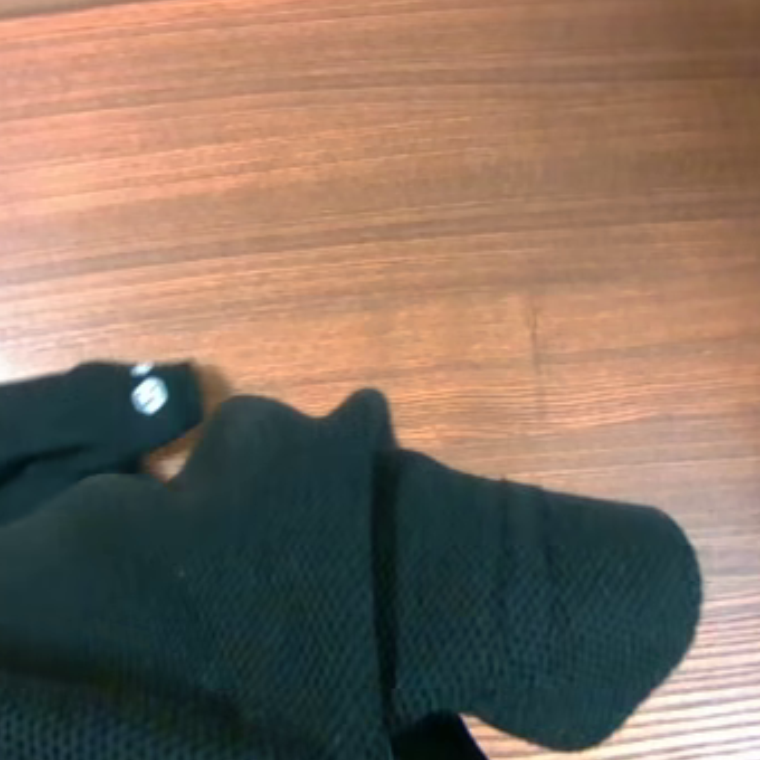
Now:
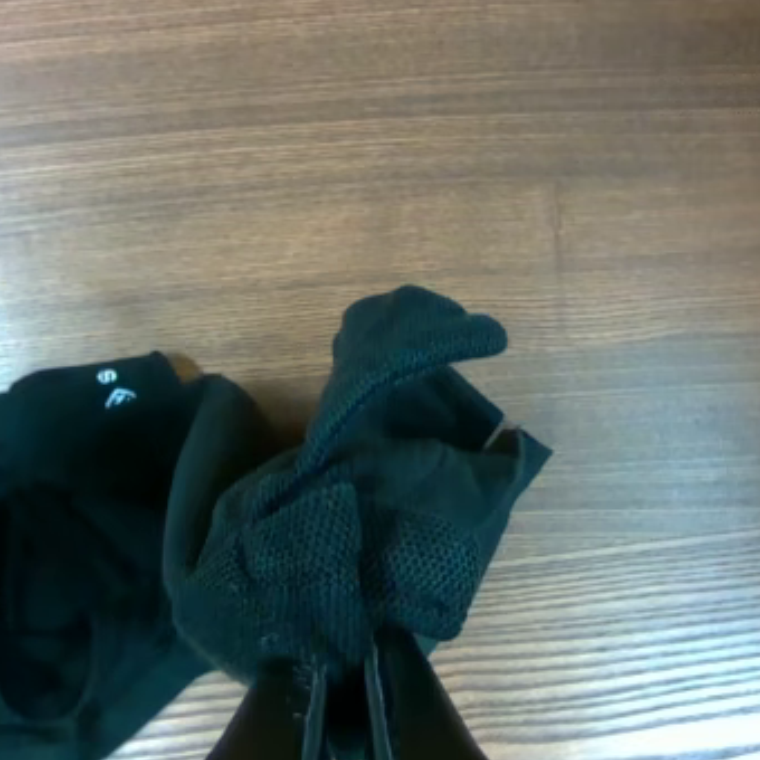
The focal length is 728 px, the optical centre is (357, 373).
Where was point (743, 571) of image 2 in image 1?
[731, 638]
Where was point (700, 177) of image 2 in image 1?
[659, 280]
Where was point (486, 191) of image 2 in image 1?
[469, 298]
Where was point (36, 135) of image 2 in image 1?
[92, 265]
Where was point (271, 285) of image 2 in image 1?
[285, 382]
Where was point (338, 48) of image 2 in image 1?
[341, 187]
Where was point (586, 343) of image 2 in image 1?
[565, 426]
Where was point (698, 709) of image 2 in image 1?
out of view
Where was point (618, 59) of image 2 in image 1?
[578, 186]
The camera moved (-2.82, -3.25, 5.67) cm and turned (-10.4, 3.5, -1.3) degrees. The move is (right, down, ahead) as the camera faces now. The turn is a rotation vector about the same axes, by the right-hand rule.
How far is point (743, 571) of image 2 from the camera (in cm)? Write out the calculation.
Match in image 1: (731, 638)
Lens distortion: small
Corrected for the turn = (731, 638) rotated by (10.4, -3.5, 1.3) degrees = (656, 498)
Disparity in x = 656 − 743 = -87 px
Pixels from centre = 656 − 357 = 299 px
Depth = (focal length × move right − pixels from centre × move ahead) / disparity = (728 × (-2.82) − 299 × 5.67) / (-87) = (-2052.96 − 1695.33) / (-87) = -3748.29 / (-87) = 43.1 cm
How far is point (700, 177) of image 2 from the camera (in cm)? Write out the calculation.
Match in image 1: (659, 280)
Lens distortion: small
Corrected for the turn = (659, 280) rotated by (10.4, -3.5, 1.3) degrees = (622, 151)
Disparity in x = 622 − 700 = -78 px
Pixels from centre = 622 − 357 = 265 px
Depth = (focal length × move right − pixels from centre × move ahead) / disparity = (728 × (-2.82) − 265 × 5.67) / (-78) = (-2052.96 − 1502.55) / (-78) = -3555.51 / (-78) = 45.6 cm
